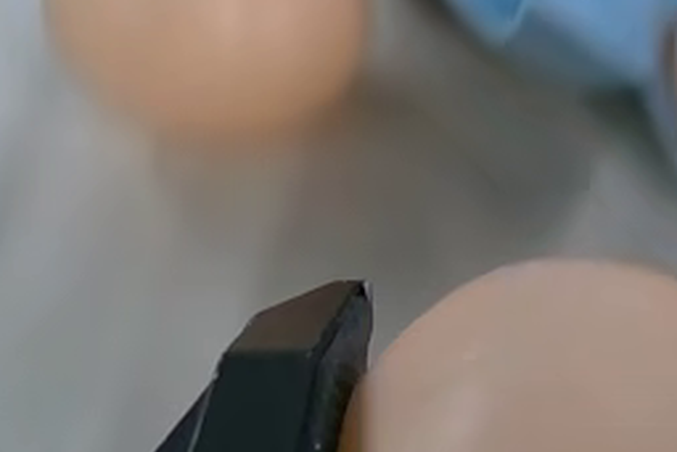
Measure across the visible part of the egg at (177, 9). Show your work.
Real span ≈ 4.6 cm
Opposite edges: (46, 9), (368, 9)
Span in the image = 368 - 46 = 322 px
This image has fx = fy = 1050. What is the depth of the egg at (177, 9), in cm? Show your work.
Depth = focal length · real span / span in the image = 1050 · 4.6 / 322 = 15.0 cm
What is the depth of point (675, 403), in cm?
7.3
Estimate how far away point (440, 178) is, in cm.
16.9
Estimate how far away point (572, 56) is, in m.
0.138
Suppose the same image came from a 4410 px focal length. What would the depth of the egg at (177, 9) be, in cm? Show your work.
Depth = focal length · real span / span in the image = 4410 · 4.6 / 322 = 63.0 cm
